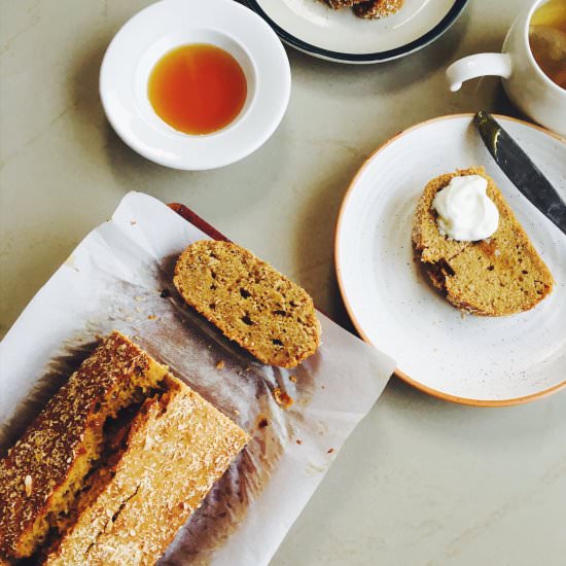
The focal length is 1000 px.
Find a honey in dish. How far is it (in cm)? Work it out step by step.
Location: (198, 89)
Endpoints: (147, 86), (246, 90)
Apparent size = sqrt((246 - 147)**2 + (90 - 86)**2) = 99 px
Physical size ~ 6.3 cm
Distance = focal length * physical size / apparent size = 1000 * 6.3 / 99 = 63.6 cm
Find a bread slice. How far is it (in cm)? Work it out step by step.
Location: (483, 260)
Endpoints: (418, 204), (535, 305)
Apparent size = sqrt((535 - 418)**2 + (305 - 204)**2) = 155 px
Physical size ~ 9.6 cm
Distance = focal length * physical size / apparent size = 1000 * 9.6 / 155 = 61.9 cm
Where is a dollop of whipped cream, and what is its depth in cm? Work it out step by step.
Location: (466, 209)
Endpoints: (453, 177), (479, 239)
Apparent size = sqrt((479 - 453)**2 + (239 - 177)**2) = 67 px
Physical size ~ 4.1 cm
Distance = focal length * physical size / apparent size = 1000 * 4.1 / 67 = 61.2 cm
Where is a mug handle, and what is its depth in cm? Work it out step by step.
Location: (478, 68)
Endpoints: (447, 75), (510, 60)
Apparent size = sqrt((510 - 447)**2 + (75 - 60)**2) = 65 px
Physical size ~ 4.0 cm
Distance = focal length * physical size / apparent size = 1000 * 4.0 / 65 = 61.5 cm
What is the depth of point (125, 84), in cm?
62.2
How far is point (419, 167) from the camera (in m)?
0.63
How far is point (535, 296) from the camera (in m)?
0.62
